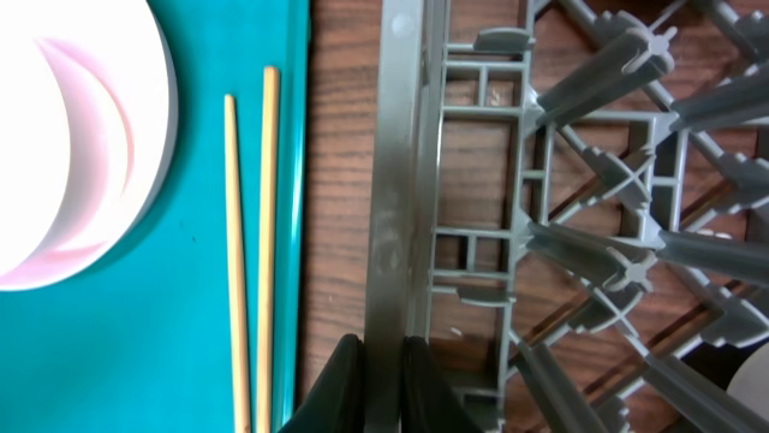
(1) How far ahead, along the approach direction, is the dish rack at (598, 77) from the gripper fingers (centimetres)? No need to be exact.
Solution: 7 centimetres
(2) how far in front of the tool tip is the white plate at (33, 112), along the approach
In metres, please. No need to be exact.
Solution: 0.08 metres
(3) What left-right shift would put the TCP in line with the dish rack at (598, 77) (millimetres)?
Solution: Right by 74 millimetres
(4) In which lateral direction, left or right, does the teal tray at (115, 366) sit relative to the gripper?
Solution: Left
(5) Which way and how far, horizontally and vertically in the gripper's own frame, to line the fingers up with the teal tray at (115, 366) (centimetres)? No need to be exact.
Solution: Left by 15 centimetres, down by 9 centimetres
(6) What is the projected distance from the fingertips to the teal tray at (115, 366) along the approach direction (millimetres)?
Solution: 85 millimetres
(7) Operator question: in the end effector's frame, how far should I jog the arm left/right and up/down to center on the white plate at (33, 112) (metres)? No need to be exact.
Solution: Left by 0.13 metres, up by 0.04 metres
